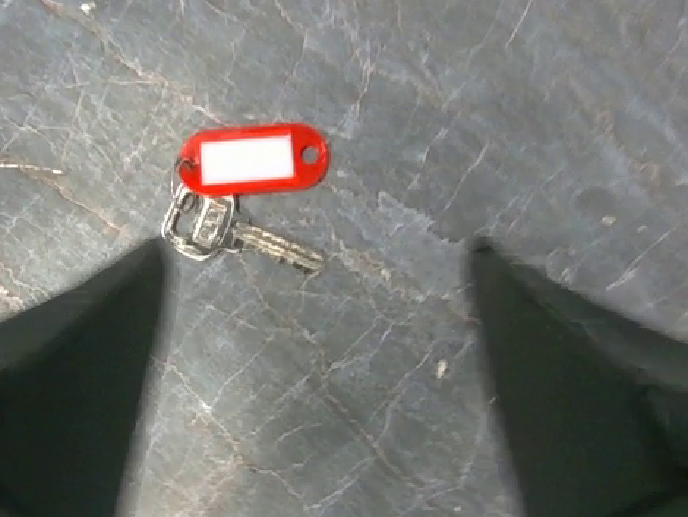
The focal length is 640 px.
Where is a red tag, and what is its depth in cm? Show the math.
Location: (256, 158)
Edge pixels: (178, 166), (329, 153)
Apparent size = sqrt((329 - 178)^2 + (166 - 153)^2) = 152 px
Real size ≈ 4.9 cm
Distance from the camera = focal length * real size / apparent size = 640 * 4.9 / 152 = 20.6 cm
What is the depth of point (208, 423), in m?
0.20
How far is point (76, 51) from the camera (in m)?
0.21
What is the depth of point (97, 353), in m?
0.12
